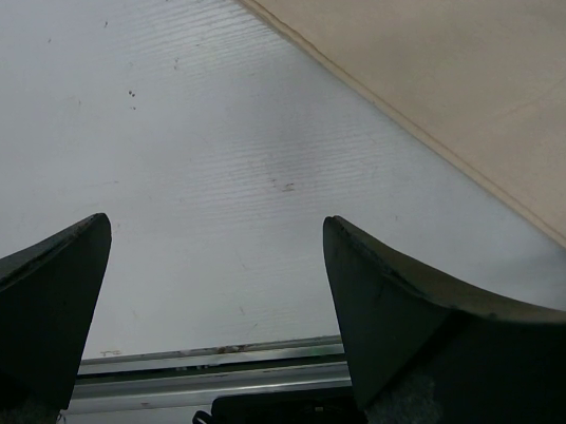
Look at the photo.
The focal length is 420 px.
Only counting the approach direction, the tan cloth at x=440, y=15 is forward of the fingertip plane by 6.5 inches.
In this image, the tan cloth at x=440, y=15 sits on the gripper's right.
